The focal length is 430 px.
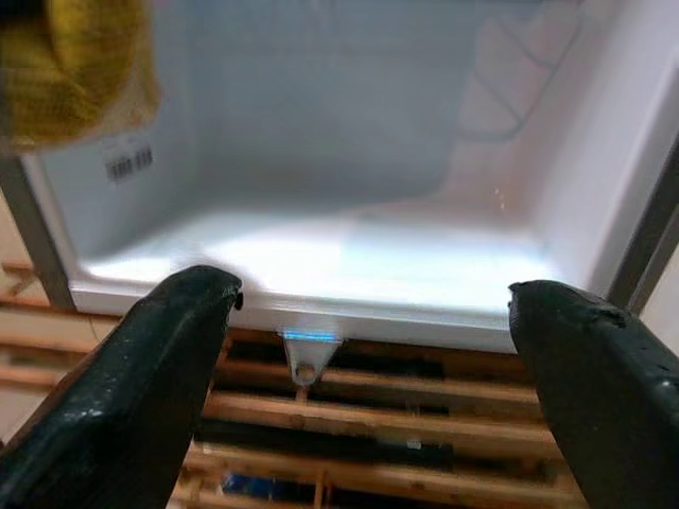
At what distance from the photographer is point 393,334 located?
0.312 meters

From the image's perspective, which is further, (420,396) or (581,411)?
(420,396)

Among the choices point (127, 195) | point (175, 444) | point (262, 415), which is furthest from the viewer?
point (127, 195)

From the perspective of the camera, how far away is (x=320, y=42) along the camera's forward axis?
1.324 ft

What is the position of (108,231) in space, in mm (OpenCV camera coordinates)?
(-181, -14, 335)

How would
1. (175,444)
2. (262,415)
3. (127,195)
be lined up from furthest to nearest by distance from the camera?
(127,195) > (262,415) > (175,444)

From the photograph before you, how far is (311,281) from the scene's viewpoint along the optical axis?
33.6cm

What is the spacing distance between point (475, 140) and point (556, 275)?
17.2 centimetres

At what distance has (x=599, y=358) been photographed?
0.069m

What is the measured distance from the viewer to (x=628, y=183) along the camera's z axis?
0.241 meters

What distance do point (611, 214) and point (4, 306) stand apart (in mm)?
447

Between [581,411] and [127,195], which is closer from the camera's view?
[581,411]

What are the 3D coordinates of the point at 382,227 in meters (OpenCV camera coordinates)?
(0.040, -0.020, 0.405)

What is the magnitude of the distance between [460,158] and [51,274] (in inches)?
15.00

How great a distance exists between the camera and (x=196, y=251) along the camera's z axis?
0.365 m

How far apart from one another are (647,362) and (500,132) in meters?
0.400

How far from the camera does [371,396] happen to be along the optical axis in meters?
0.296

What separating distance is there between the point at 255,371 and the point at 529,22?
358mm

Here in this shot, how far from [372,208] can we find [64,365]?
296 mm

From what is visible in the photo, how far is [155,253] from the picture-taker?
360mm

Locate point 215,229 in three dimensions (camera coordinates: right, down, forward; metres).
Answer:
(-0.115, -0.018, 0.397)

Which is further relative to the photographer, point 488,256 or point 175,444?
point 488,256

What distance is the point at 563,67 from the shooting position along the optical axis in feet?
1.068
